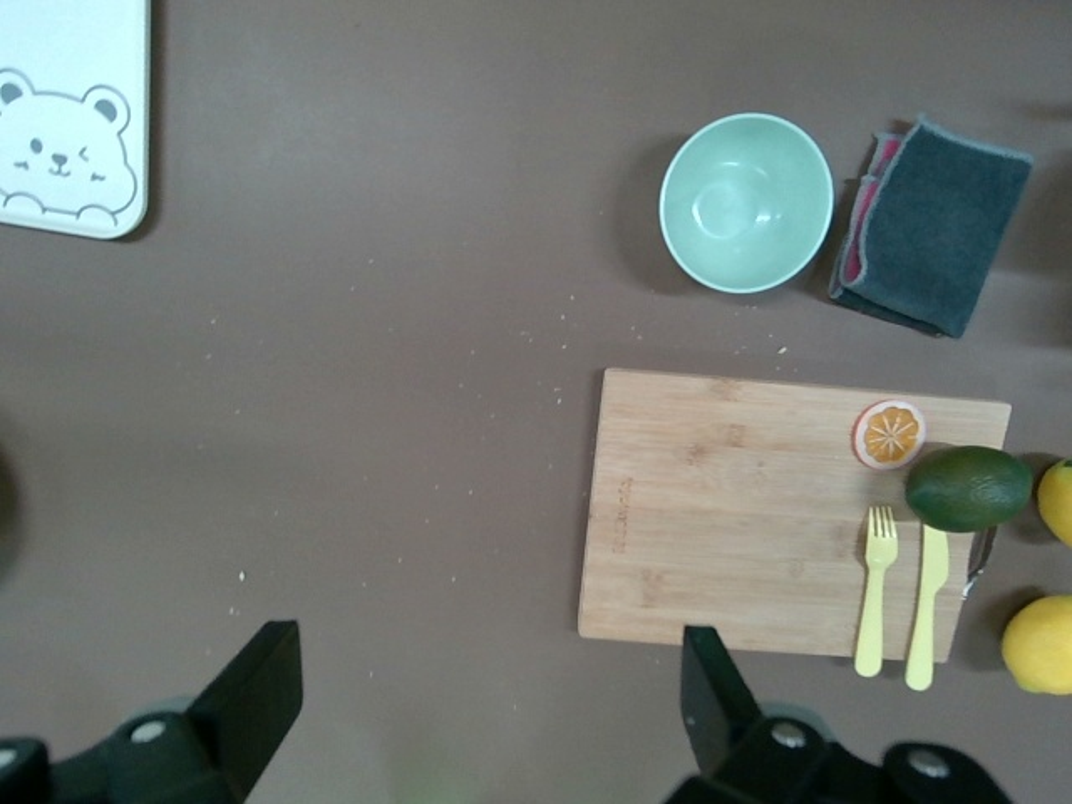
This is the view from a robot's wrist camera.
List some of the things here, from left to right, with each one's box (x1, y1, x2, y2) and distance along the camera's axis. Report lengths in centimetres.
white bear tray: [0, 0, 151, 240], 48.1 cm
wooden cutting board: [578, 368, 1012, 662], 53.6 cm
mint green bowl: [660, 114, 834, 293], 48.2 cm
folded gray cloth: [829, 117, 1033, 338], 47.9 cm
orange slice: [853, 400, 926, 471], 51.5 cm
yellow fork: [854, 506, 898, 677], 52.9 cm
yellow knife: [906, 524, 950, 692], 53.9 cm
green avocado: [906, 446, 1033, 533], 46.8 cm

